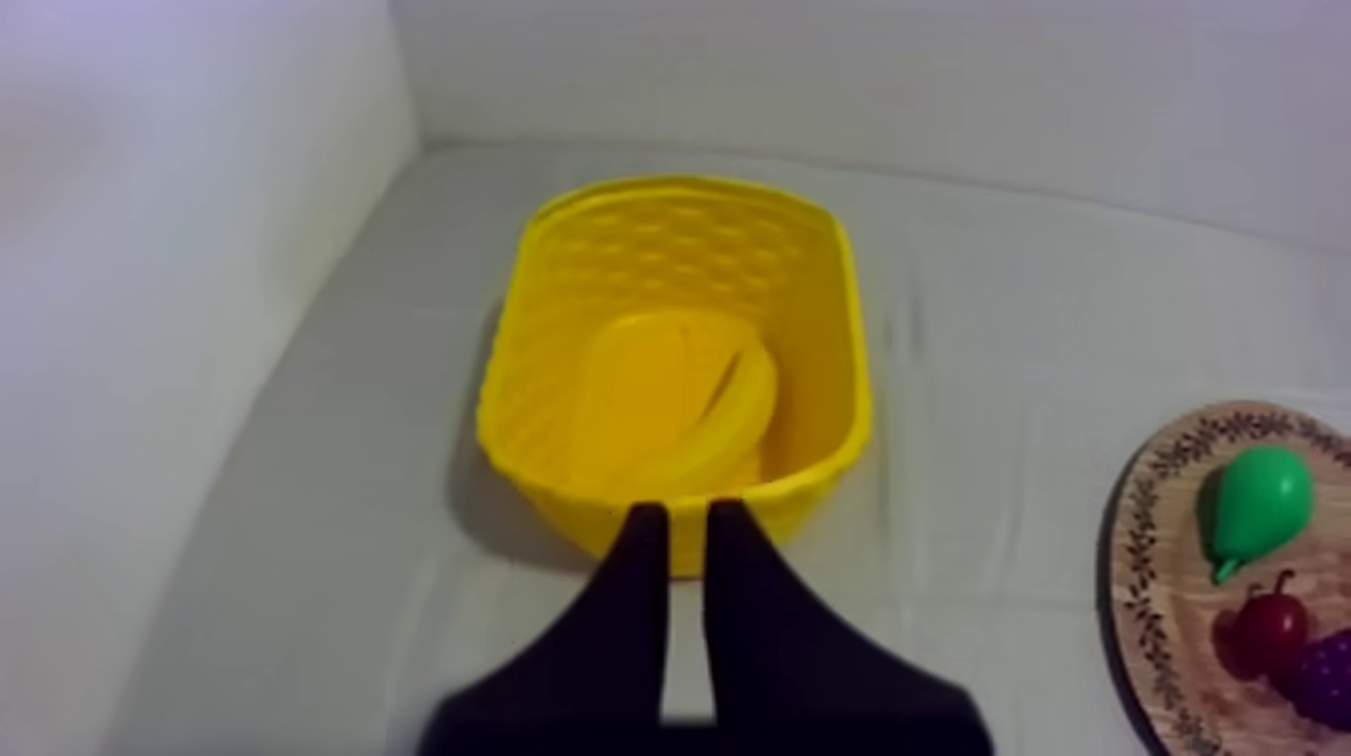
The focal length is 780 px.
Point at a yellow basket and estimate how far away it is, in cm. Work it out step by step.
Pixel: (527, 342)
Edges: (497, 324), (868, 420)
Size in the image = √((868 − 497)² + (420 − 324)²) = 383 px
Real size ≈ 19.8 cm
Distance = focal length × real size ÷ size in the image = 780 × 19.8 ÷ 383 = 40.3 cm
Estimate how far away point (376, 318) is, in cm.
56.9
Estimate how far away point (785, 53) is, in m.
0.595
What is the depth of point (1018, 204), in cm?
62.4
